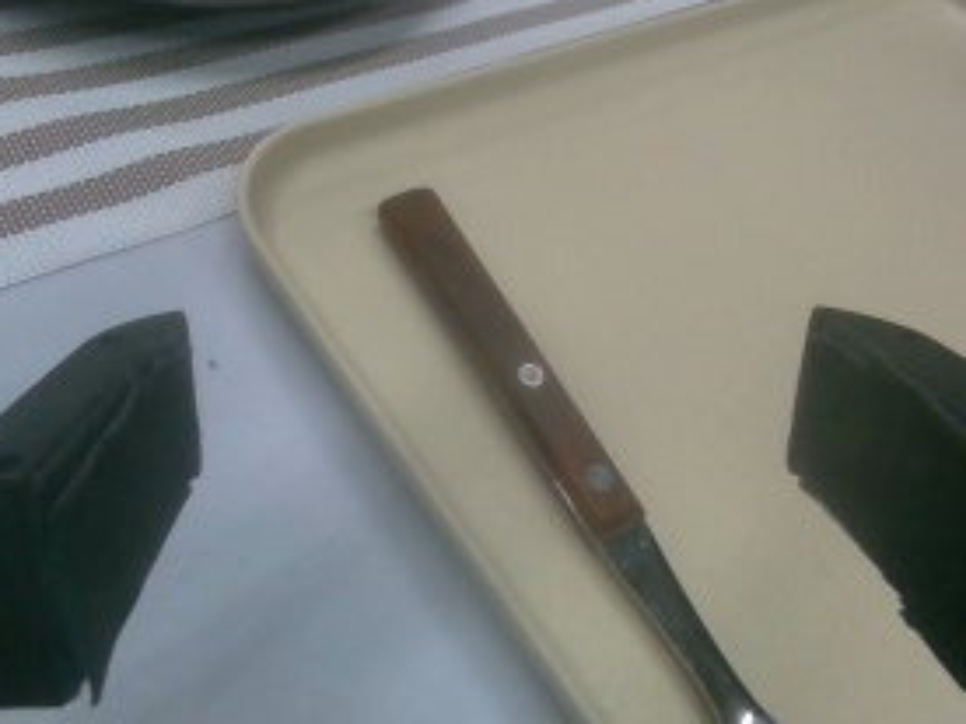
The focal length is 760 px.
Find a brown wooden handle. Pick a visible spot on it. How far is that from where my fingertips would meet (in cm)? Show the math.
Where the fingertips would meet: at (485, 355), depth ≈ 11.4 cm
Brown wooden handle: at (421, 229), depth ≈ 19.3 cm
Ahead = object depth − fingertip depth = 19.3 − 11.4 = 7.9 cm
Right of the fingertips ≈ -0.9 cm
Down from the fingertips ≈ -2.7 cm
Straight-line distance = √(ahead² + right² + down²) = √(7.9² + (-0.9)² + (-2.7)²) = 8.4 cm
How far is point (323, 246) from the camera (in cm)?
19.5
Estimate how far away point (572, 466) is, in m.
0.163
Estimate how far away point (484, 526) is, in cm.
15.8
